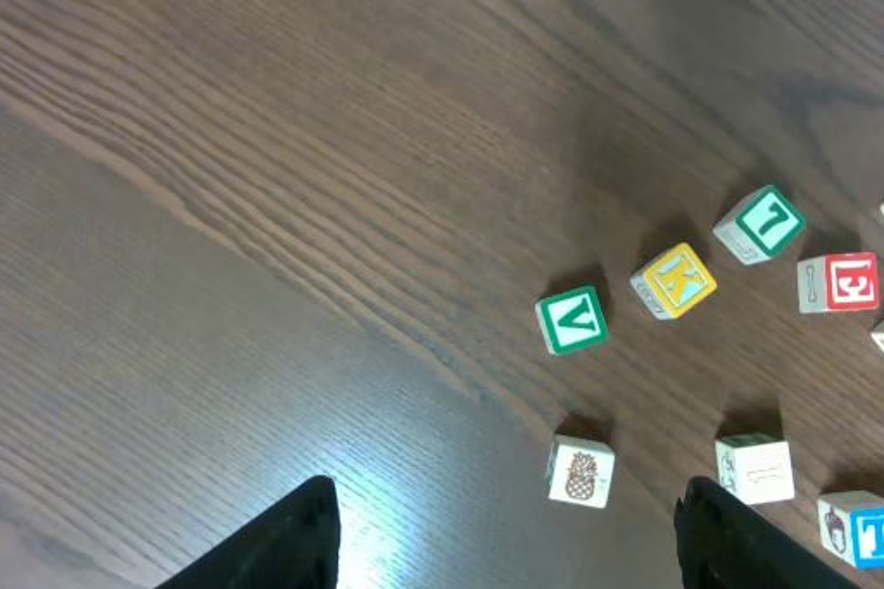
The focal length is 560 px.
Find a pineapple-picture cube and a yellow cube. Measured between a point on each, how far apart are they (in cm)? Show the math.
Pineapple-picture cube: pixel (582, 458), depth ≈ 29.3 cm
Yellow cube: pixel (675, 284), depth ≈ 29.8 cm
Difference across the image ≈ 10.4 cm
Depth difference = 29.8 - 29.3 = 0.5 cm
Distance = sqrt(difference across the image^2 + depth difference^2) = sqrt(10.4^2 + 0.5^2) = 10.4 cm
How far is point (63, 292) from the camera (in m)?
0.32
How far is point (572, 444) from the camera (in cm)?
29.6
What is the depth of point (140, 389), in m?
0.32
